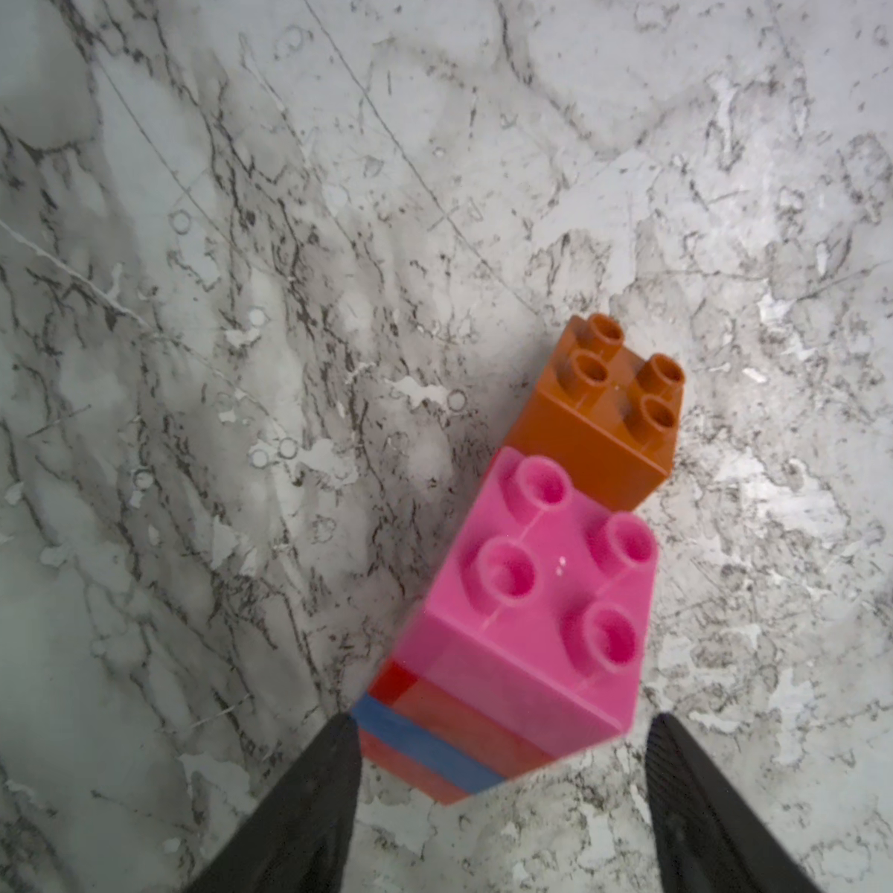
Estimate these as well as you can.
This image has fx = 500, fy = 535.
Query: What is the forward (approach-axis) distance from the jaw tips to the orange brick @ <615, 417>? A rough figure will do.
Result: 3cm.
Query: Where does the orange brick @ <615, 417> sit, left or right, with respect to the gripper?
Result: Right.
